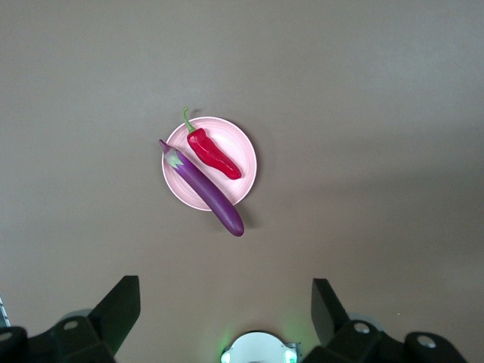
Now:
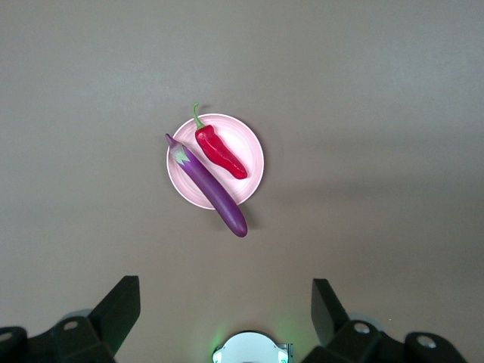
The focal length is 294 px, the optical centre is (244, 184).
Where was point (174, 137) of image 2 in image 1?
[167, 142]
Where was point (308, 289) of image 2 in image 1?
[308, 288]
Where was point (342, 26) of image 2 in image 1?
[325, 21]
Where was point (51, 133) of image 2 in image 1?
[53, 146]
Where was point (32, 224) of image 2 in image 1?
[41, 234]
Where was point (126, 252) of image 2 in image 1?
[130, 258]
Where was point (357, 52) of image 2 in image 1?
[342, 46]
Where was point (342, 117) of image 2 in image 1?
[332, 112]
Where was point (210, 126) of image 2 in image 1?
[201, 129]
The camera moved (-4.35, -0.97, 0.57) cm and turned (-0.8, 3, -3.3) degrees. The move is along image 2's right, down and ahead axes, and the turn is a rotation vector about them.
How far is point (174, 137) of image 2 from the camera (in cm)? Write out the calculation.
Match in image 1: (167, 142)
Lens distortion: small
Without the rotation = (167, 142) rotated by (0.8, -3, 3.3) degrees = (153, 132)
Disparity in x = 153 - 174 = -21 px
Pixels from centre = 153 - 244 = -91 px
Depth = (focal length * move right - pixels from centre * move ahead) / disparity = (294 * (-4.35) - (-91) * 0.57) / (-21) = (-1278.9 - (-51.87)) / (-21) = -1227.03 / (-21) = 58.4 cm
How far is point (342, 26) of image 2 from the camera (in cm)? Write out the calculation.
Match in image 1: (325, 21)
Lens distortion: small
Without the rotation = (325, 21) rotated by (0.8, -3, 3.3) degrees = (318, 22)
Disparity in x = 318 - 342 = -24 px
Pixels from centre = 318 - 244 = 74 px
Depth = (focal length * move right - pixels from centre * move ahead) / disparity = (294 * (-4.35) - 74 * 0.57) / (-24) = (-1278.9 - 42.18) / (-24) = -1321.08 / (-24) = 55.0 cm
